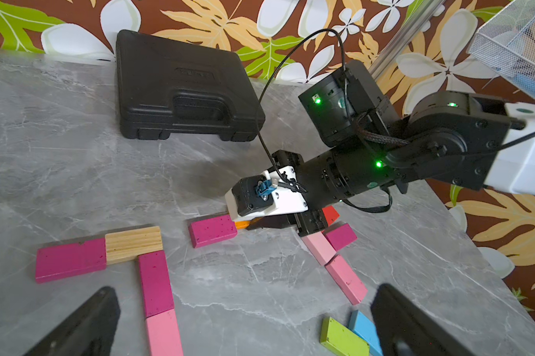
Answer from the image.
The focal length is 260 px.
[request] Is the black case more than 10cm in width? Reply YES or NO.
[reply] YES
